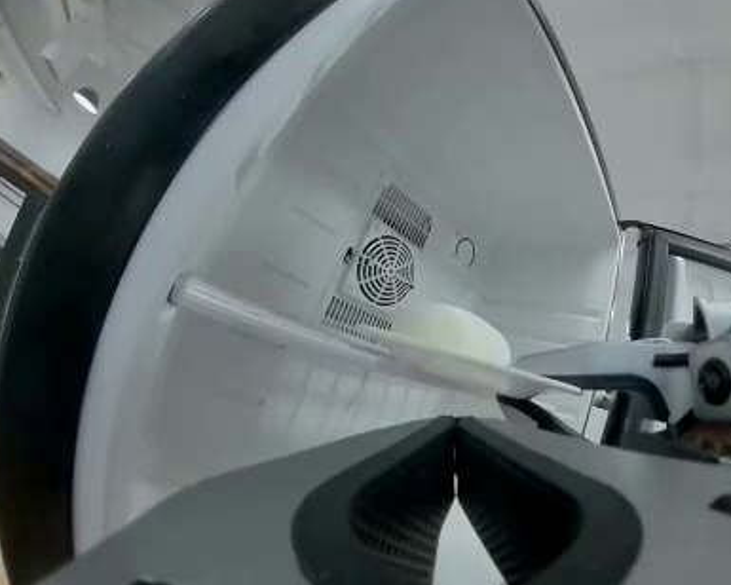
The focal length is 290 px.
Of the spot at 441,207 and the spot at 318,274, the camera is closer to the spot at 318,274.
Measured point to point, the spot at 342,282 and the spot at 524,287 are 25 centimetres apart.
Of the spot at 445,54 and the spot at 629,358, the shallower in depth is the spot at 629,358.
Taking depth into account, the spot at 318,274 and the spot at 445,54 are 22 centimetres apart.
